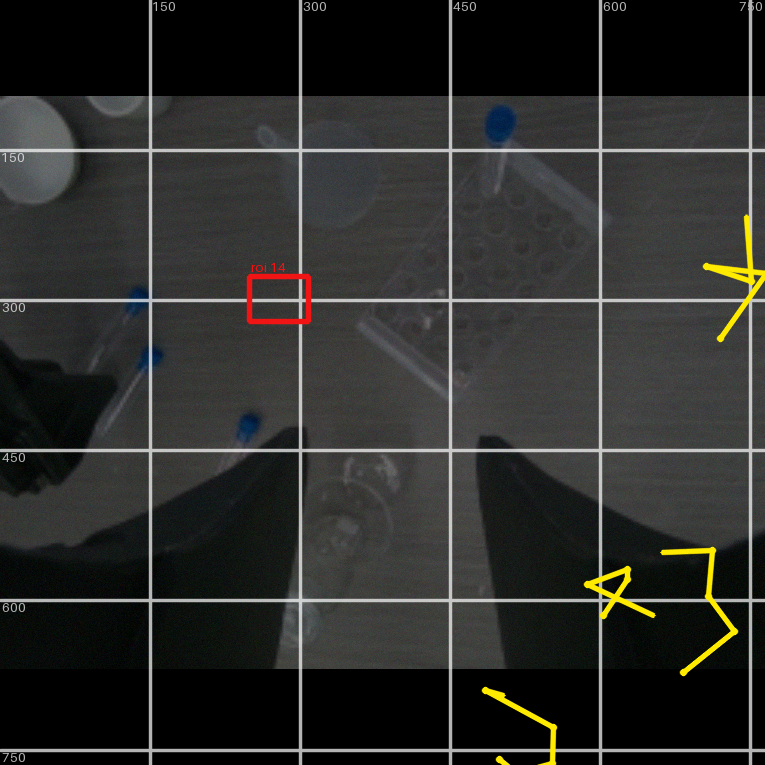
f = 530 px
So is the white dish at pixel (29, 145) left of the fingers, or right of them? Left.
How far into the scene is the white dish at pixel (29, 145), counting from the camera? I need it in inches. 13.4 in.
